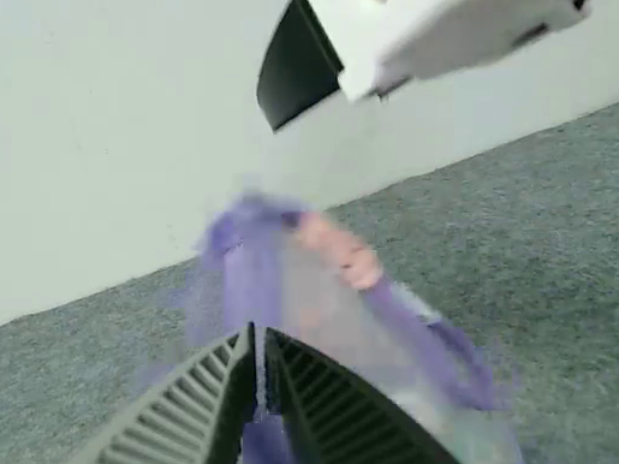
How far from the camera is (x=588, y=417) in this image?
30.3 centimetres

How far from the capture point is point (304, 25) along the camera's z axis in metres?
0.149

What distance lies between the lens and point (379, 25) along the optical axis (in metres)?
0.124

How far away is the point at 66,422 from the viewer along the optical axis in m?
0.408

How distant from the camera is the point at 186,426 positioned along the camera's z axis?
9.3 cm

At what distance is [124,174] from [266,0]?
20.5 centimetres

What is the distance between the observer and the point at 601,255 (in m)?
0.428

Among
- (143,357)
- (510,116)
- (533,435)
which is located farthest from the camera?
(510,116)

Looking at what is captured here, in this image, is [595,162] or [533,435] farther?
[595,162]

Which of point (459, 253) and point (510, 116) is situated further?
point (510, 116)

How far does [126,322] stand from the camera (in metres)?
0.495

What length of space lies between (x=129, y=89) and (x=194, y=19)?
82 mm

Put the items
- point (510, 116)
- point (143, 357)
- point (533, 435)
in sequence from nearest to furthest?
point (533, 435)
point (143, 357)
point (510, 116)

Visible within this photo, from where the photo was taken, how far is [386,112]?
0.599m

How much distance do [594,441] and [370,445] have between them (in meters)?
0.254

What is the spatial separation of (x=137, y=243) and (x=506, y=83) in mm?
453

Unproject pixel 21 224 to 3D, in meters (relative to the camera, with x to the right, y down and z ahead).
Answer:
(-0.268, -0.007, 0.504)

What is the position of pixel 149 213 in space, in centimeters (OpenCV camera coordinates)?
(-16.3, -1.9, 55.3)

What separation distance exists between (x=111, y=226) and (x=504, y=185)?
399 mm

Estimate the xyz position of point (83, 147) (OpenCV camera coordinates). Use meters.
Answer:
(-0.203, -0.076, 0.490)

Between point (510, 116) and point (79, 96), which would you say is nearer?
point (79, 96)

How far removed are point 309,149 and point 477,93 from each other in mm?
211

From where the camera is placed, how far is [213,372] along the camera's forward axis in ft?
0.366
